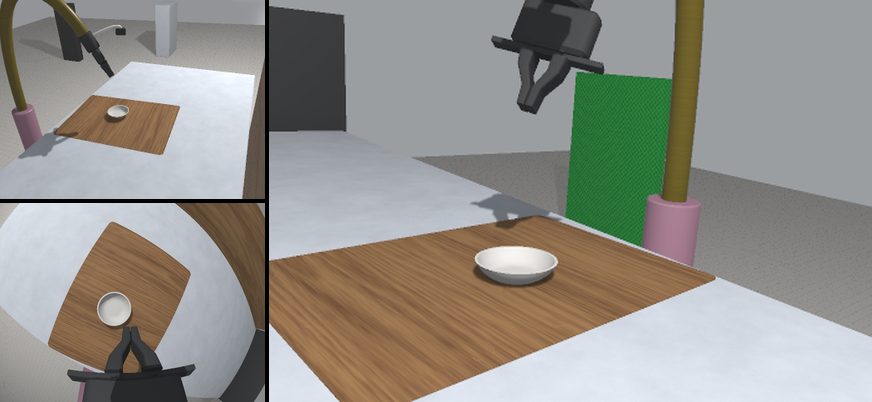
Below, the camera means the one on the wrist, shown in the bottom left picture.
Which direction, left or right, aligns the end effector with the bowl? left
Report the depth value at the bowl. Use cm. 31.2
